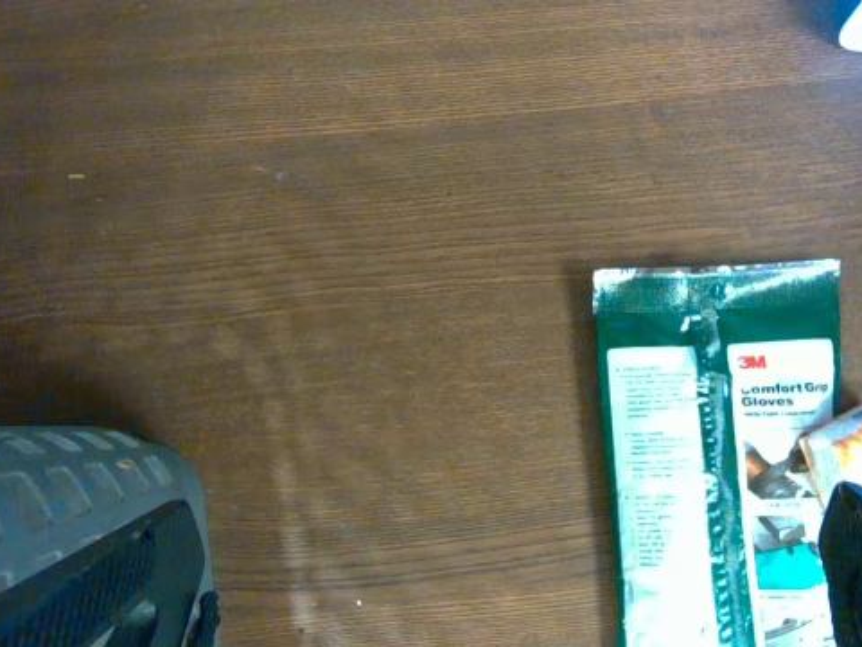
1. Advance the TCP 20 cm along its approach direction: would it remain short of the grey basket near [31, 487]?
Options: No | Yes
No
2. The grey basket — left of the gripper or not?
Options: No | Yes
Yes
